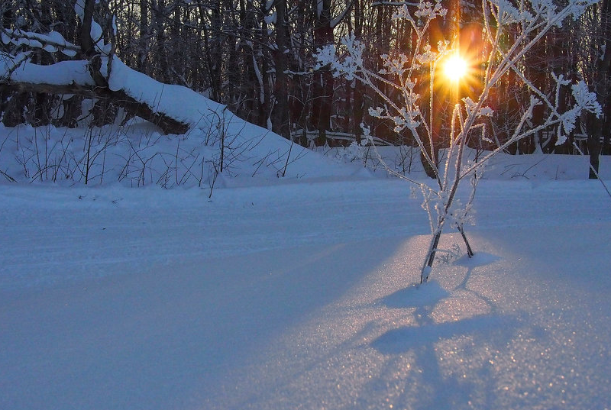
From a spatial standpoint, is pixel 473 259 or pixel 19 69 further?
pixel 19 69

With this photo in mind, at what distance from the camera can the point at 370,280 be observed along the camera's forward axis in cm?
304

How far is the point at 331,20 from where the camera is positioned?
15.8m

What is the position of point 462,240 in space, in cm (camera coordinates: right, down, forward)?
(115, 26, 429)

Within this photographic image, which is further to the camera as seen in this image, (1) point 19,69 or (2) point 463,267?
(1) point 19,69

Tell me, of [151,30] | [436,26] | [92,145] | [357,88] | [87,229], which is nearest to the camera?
[87,229]

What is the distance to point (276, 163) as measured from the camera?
8.15m

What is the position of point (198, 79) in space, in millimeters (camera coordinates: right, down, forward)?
(-3456, -4098, 18734)

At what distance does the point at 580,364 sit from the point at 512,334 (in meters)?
0.29

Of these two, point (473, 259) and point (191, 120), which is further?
point (191, 120)

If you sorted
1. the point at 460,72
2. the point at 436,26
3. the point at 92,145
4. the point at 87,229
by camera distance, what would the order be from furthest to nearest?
the point at 436,26
the point at 92,145
the point at 87,229
the point at 460,72

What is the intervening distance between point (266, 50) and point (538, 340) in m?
13.3

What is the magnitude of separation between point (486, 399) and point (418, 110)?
1.65 metres

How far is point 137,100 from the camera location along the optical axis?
8.38 metres

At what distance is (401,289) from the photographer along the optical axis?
269cm

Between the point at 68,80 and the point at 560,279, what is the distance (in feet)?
24.8

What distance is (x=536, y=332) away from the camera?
6.19 feet

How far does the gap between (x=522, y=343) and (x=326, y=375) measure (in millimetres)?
609

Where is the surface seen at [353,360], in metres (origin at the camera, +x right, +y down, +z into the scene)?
(0.15, 0.48, 1.81)

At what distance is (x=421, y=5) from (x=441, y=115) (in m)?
7.74

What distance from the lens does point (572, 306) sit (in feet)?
6.98

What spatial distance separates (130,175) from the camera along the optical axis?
23.8 ft

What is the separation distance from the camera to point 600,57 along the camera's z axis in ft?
33.4
